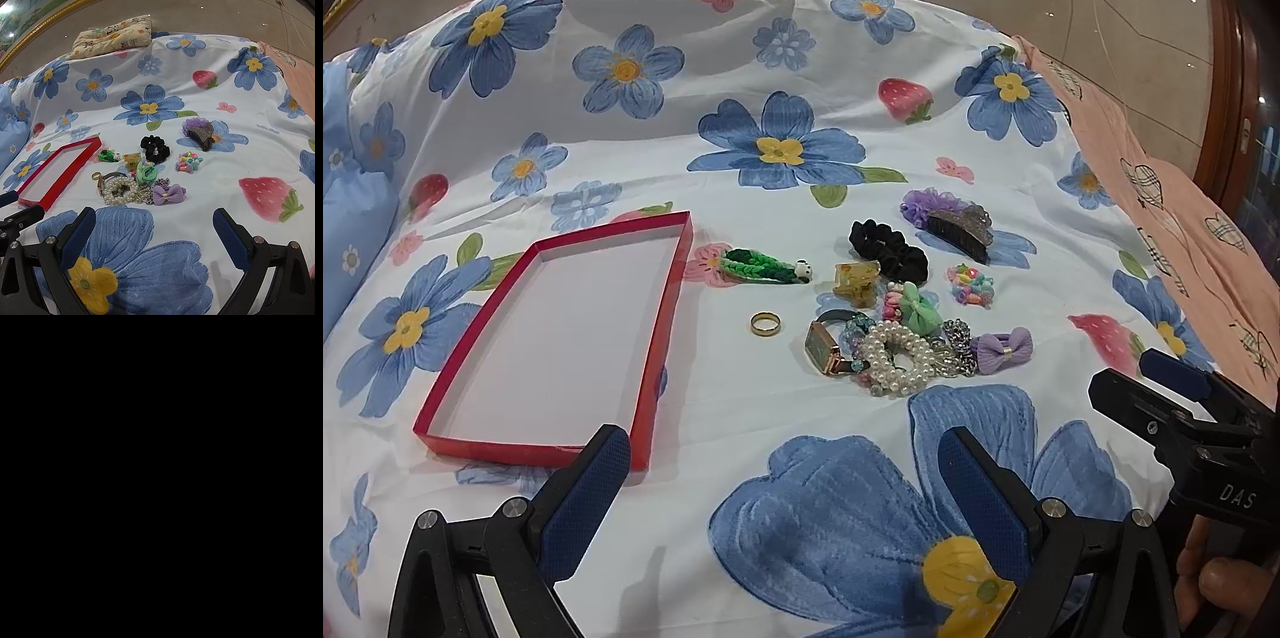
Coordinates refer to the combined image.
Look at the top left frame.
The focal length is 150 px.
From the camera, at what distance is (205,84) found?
573 mm

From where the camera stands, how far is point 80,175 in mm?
338

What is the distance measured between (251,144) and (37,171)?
0.654 m

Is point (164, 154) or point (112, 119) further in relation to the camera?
point (112, 119)

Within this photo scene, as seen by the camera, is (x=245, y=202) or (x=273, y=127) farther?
(x=273, y=127)

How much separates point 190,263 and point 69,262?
0.128 meters

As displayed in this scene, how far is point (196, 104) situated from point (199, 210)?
0.481m

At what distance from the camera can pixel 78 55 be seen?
1.796ft

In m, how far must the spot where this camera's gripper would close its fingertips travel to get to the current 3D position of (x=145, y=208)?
0.099

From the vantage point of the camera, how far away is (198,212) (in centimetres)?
18.2

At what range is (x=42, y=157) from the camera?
493 millimetres

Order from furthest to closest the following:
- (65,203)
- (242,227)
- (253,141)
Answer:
(253,141) → (65,203) → (242,227)

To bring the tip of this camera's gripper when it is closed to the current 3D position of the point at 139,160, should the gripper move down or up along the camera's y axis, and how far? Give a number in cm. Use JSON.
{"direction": "up", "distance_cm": 3.8}

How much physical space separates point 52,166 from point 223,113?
0.638 m

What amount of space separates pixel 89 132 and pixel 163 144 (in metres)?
0.365

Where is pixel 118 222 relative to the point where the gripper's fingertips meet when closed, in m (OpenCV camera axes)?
(-0.050, 0.042, 0.054)

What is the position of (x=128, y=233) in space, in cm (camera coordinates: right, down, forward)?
(-3.6, 9.7, 17.1)

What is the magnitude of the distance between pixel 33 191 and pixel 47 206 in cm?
16.1

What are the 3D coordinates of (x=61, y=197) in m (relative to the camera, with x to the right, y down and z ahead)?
(-0.212, 0.086, 0.272)

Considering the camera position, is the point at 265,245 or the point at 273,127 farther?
the point at 273,127

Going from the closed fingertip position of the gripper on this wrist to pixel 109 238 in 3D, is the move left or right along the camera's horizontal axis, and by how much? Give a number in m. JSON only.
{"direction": "left", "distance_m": 0.061}

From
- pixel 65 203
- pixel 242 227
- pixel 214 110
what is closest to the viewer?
pixel 242 227

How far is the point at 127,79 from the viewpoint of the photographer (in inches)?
23.97

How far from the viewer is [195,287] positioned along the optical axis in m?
0.108

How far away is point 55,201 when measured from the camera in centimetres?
26.5

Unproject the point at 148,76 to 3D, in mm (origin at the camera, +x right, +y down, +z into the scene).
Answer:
(-37, -367, 604)

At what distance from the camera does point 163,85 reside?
2.012 feet
